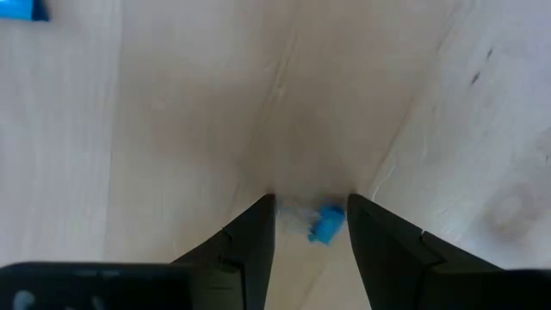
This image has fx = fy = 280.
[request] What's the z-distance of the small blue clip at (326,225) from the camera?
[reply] Looks like 11.5 centimetres.
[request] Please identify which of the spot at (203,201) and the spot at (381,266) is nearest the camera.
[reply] The spot at (381,266), it seems.
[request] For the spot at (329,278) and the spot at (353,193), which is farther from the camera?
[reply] The spot at (329,278) is further away.
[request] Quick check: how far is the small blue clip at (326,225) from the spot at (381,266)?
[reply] Straight line: 4.4 centimetres.
